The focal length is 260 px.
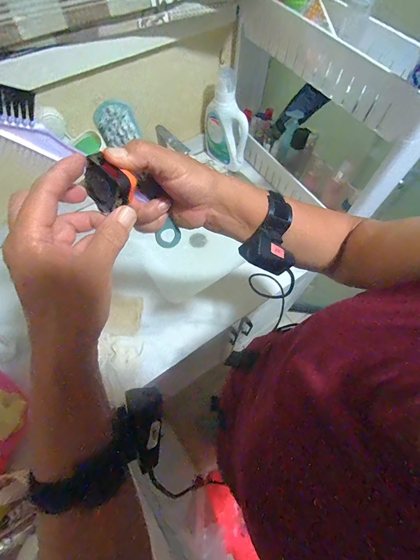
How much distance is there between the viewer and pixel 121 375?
0.55 m

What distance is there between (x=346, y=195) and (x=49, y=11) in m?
0.76

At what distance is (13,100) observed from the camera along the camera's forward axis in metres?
0.20

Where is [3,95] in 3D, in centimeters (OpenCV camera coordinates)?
(-15.0, -13.4, 19.3)

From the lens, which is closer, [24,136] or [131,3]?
[24,136]

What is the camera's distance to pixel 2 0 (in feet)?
1.33

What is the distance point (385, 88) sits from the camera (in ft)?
1.52

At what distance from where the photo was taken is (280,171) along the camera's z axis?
777mm

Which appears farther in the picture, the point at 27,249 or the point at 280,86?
the point at 280,86

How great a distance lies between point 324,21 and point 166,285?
0.69 meters

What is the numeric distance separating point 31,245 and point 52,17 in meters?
0.52

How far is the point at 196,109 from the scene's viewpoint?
808 millimetres

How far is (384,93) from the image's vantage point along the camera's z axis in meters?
0.47

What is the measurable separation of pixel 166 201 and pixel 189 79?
670mm

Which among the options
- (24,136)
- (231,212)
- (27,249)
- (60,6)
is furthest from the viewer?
(60,6)

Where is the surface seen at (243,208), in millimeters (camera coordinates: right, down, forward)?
(37, -80, 295)

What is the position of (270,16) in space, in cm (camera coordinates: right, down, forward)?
(12.8, -55.3, 55.5)

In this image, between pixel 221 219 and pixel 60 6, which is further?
pixel 60 6

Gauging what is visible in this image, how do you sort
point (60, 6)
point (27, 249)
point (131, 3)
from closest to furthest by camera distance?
1. point (27, 249)
2. point (60, 6)
3. point (131, 3)

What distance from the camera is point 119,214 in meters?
0.20

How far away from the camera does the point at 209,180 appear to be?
0.26 meters

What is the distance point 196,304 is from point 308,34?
0.61m

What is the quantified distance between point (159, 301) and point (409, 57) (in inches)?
27.76
